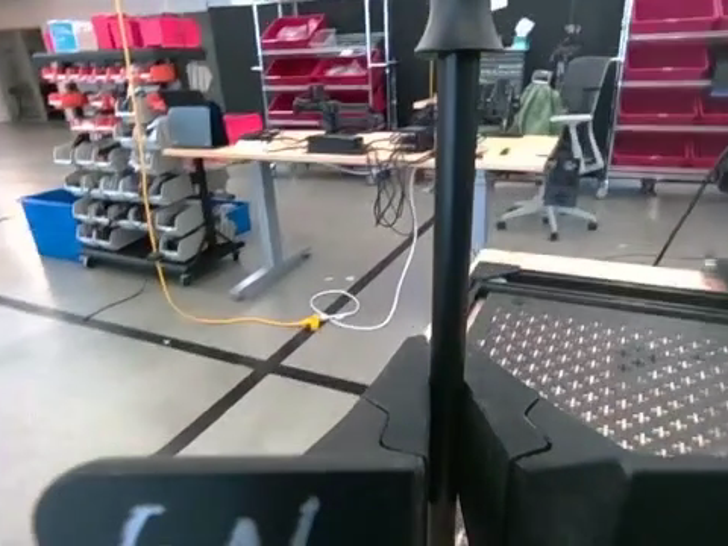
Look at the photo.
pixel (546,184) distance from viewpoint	1.9 meters.
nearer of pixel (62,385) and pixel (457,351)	Pixel (457,351).
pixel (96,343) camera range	2.3 meters.
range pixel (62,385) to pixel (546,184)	2.1 meters.
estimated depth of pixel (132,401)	1.9 meters.
